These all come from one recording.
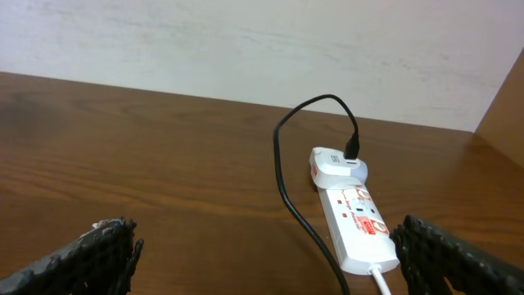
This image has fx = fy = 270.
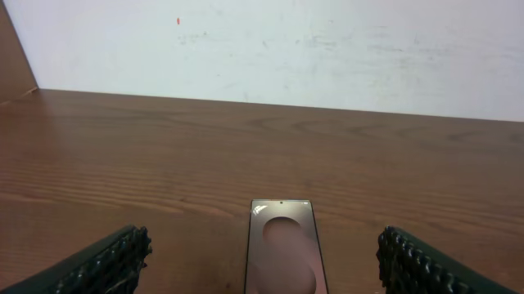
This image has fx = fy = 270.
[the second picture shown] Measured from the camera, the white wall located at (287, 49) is 56 centimetres away.
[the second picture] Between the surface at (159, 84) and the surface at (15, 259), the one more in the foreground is the surface at (15, 259).
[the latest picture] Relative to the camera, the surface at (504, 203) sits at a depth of 36 centimetres.
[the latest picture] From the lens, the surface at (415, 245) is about 8 centimetres away.
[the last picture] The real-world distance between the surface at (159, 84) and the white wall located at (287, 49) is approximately 30 centimetres.
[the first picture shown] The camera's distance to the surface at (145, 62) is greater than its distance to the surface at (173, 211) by 26 centimetres.
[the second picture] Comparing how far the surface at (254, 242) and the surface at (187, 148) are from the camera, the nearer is the surface at (254, 242).
